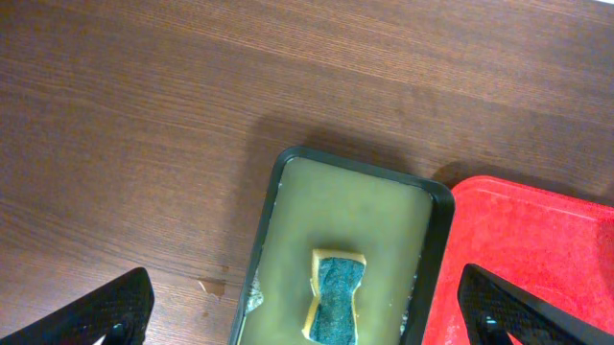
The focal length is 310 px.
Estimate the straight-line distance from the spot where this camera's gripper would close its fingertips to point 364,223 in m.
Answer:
0.261

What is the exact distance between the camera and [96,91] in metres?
0.349

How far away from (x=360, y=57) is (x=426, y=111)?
9.9 cm

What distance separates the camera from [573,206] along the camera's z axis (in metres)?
0.349

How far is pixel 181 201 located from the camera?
0.346 metres

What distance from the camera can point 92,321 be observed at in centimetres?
7.0

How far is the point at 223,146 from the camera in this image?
0.350 m

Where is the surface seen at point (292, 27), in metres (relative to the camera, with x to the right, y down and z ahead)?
(-0.019, -0.169, 0.358)

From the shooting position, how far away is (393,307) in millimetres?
345

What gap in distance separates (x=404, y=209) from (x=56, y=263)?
1.278ft

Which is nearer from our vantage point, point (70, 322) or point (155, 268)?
point (70, 322)

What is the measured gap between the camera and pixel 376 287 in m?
0.345

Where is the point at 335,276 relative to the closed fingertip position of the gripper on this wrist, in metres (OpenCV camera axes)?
(0.028, 0.071, 0.221)

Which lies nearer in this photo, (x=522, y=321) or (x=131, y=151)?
(x=522, y=321)

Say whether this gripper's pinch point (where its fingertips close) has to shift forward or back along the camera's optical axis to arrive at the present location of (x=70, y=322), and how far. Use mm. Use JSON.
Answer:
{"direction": "back", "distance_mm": 31}

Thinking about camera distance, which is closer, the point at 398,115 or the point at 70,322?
the point at 70,322

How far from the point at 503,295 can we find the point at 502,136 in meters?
0.344

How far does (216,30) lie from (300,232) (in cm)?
25.0

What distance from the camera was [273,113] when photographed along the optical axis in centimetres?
35.3

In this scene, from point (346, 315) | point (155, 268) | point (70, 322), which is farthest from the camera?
point (155, 268)

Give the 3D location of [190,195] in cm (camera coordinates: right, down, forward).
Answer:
(-13.1, 2.5, 34.7)

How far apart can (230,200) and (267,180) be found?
0.152 feet

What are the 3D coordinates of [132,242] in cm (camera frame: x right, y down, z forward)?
(-19.4, 7.7, 34.3)

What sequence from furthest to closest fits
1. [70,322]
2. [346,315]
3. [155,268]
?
[155,268] → [346,315] → [70,322]

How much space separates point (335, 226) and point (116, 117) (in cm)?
27.5

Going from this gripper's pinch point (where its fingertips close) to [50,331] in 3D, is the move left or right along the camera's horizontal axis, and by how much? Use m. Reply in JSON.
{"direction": "left", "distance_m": 0.049}

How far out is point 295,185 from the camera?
34.5 cm
